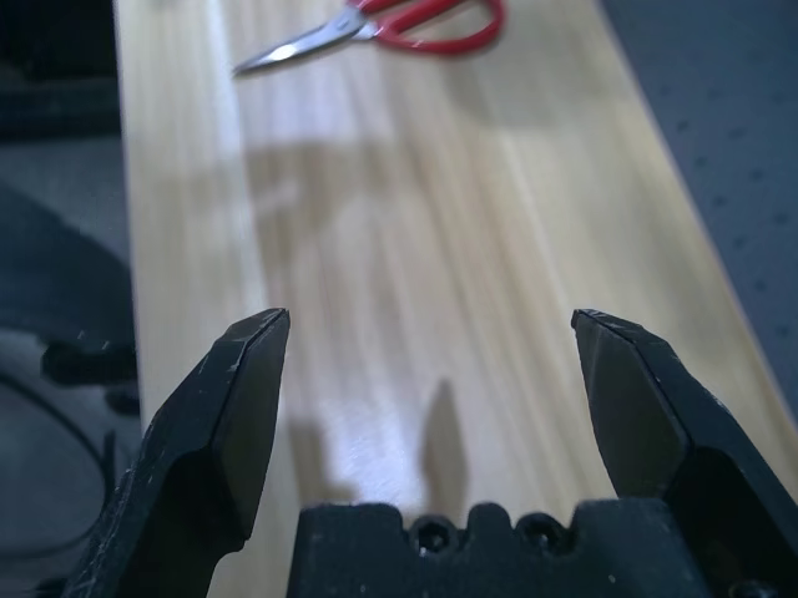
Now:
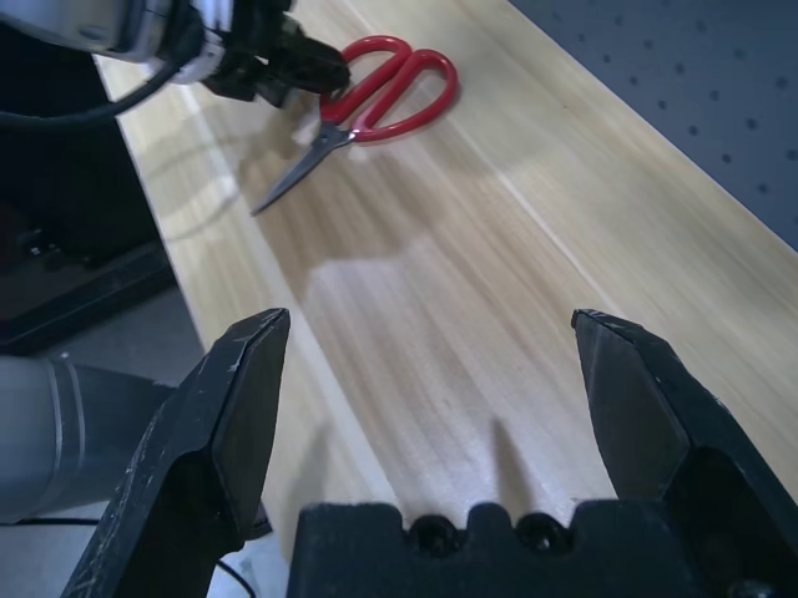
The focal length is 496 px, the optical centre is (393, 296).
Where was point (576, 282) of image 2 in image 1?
[540, 265]
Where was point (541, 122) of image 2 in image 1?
[563, 99]
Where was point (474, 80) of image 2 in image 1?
[517, 29]
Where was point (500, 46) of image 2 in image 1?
[551, 6]
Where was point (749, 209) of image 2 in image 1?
[716, 256]
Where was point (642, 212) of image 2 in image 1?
[624, 222]
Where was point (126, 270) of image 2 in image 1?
[72, 97]
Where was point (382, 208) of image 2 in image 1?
[378, 122]
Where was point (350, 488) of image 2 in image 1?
hidden
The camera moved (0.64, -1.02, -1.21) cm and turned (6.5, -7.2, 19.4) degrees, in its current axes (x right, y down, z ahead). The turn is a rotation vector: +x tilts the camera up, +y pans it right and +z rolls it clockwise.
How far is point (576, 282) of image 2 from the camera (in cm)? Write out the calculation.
Match in image 1: (540, 265)
Lens distortion: small
Without the rotation = (540, 265) rotated by (-6.5, 7.2, -19.4) degrees = (598, 261)
Disparity in x = 598 - 576 = 22 px
Pixels from centre = 598 - 393 = 205 px
Depth = (focal length * move right - pixels from centre * move ahead) / disparity = (496 * 0.64 - 205 * (-1.21)) / 22 = (317.44 - (-248.05)) / 22 = 565.49 / 22 = 25.7 cm
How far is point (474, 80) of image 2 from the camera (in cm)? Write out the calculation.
Match in image 1: (517, 29)
Lens distortion: small
Without the rotation = (517, 29) rotated by (-6.5, 7.2, -19.4) degrees = (490, 56)
Disparity in y = 56 - 80 = -24 px
Pixels from centre = 56 - 296 = -240 px
Depth = (focal length * move down - pixels from centre * move ahead) / disparity = (496 * (-1.02) - (-240) * (-1.21)) / (-24) = (-505.92 - 290.4) / (-24) = -796.32 / (-24) = 33.2 cm
